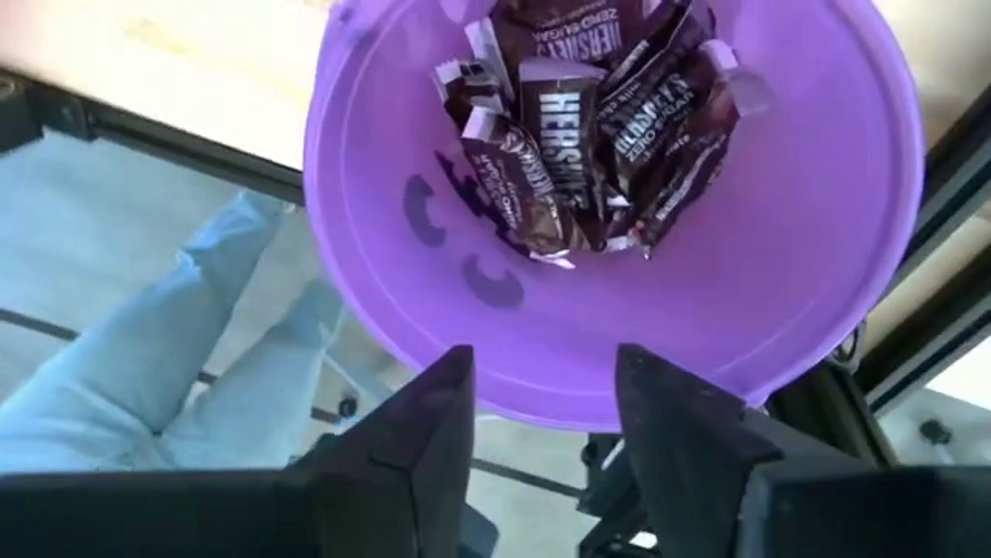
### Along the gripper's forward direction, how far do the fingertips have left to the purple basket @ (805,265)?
3.7 centimetres

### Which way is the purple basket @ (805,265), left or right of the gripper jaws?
right

